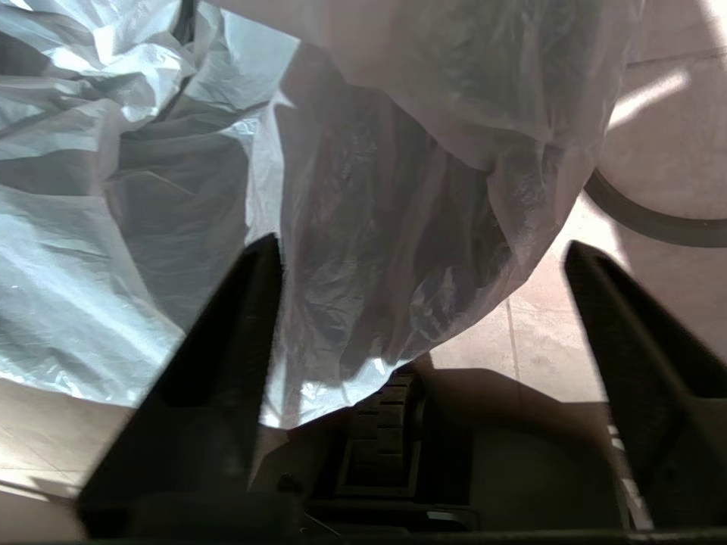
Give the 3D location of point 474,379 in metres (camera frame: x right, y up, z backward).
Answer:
(0.123, -0.119, -0.538)

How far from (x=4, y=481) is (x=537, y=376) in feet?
3.813

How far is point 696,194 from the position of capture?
1.135ft

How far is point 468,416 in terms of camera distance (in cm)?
57.4

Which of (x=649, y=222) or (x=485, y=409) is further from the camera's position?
(x=485, y=409)

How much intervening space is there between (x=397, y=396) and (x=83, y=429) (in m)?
0.586

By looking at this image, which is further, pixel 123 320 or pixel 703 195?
pixel 703 195

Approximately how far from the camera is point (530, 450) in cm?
53.7

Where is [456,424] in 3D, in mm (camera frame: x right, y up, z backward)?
(109, -178, -567)

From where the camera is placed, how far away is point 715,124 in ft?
1.029

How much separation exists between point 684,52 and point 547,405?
0.377m

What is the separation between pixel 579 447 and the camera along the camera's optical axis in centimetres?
55.6

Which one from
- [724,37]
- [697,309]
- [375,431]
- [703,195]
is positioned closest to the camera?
[724,37]

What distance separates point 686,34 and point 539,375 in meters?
0.338

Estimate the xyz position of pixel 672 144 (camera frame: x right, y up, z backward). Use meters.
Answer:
(0.216, 0.090, -0.328)

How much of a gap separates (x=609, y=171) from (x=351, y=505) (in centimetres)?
36.1

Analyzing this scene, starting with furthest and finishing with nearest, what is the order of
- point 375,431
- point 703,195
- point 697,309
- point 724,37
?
point 375,431 → point 697,309 → point 703,195 → point 724,37

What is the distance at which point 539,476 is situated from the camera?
1.644 ft

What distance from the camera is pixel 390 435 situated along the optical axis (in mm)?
492

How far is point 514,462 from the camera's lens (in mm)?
515

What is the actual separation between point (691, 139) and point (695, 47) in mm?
62

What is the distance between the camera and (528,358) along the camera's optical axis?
0.498 meters

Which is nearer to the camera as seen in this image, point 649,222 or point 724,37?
point 724,37
